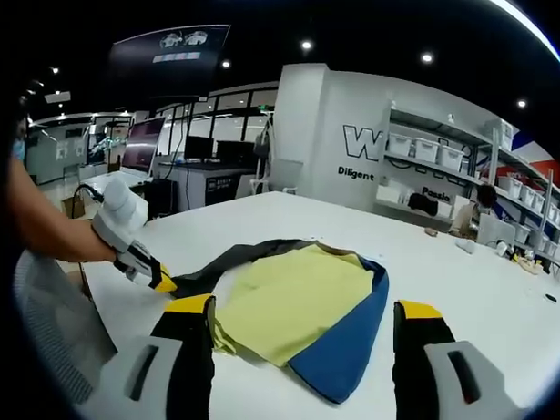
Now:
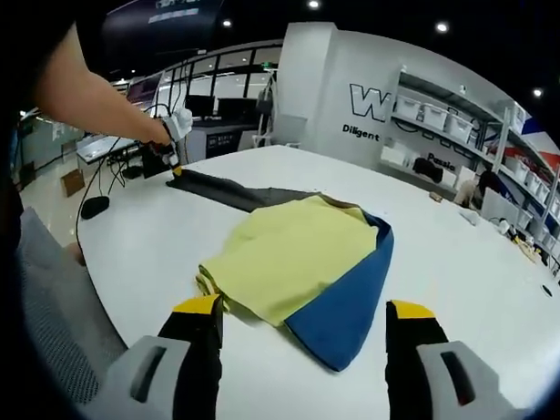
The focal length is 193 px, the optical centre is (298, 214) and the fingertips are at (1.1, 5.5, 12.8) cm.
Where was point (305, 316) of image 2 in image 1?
[307, 357]
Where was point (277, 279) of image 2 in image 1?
[279, 325]
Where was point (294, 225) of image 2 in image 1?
[294, 274]
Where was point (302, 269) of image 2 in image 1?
[303, 315]
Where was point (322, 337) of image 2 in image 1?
[323, 375]
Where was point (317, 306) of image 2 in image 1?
[317, 348]
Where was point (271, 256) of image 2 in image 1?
[274, 304]
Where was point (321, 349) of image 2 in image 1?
[322, 385]
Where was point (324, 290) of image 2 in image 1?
[324, 333]
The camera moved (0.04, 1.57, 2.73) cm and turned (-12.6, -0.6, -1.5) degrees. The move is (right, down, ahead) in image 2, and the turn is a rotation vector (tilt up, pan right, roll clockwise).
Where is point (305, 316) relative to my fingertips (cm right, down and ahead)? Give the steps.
In image 1: (307, 357)
Lens distortion: too large to triangulate
Estimated depth ~ 19.6 cm
Right of the camera ~ 0.9 cm
Down from the camera ~ 11.6 cm
From the fingertips = (right, down, depth) - fingertips = (0.9, 11.6, 19.6) - (1.1, 5.5, 12.8) = (-0.2, 6.1, 6.8) cm
Between the fingers? no
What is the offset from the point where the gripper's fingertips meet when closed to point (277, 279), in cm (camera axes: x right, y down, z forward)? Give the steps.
In image 1: (279, 325)
Lens distortion: too large to triangulate
Estimated depth ~ 24.1 cm
Right of the camera ~ -2.7 cm
Down from the camera ~ 8.5 cm
From the fingertips = (right, down, depth) - fingertips = (-2.7, 8.5, 24.1) - (1.1, 5.5, 12.8) = (-3.8, 3.0, 11.3) cm
Between the fingers? no
